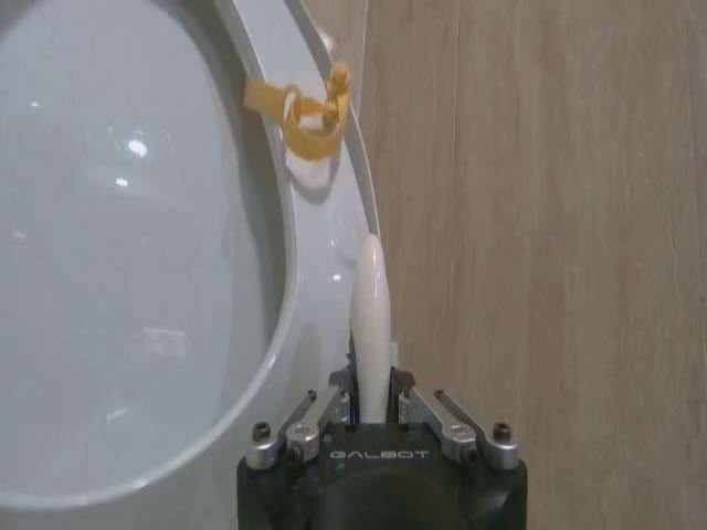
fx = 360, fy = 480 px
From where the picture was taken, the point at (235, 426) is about 7.9 in away.
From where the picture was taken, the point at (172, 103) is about 11.2 in away.
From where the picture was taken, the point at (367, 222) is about 12.3 in away.
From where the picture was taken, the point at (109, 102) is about 10.1 in away.
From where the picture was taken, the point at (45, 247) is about 8.5 in away.
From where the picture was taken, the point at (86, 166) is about 9.4 in away.
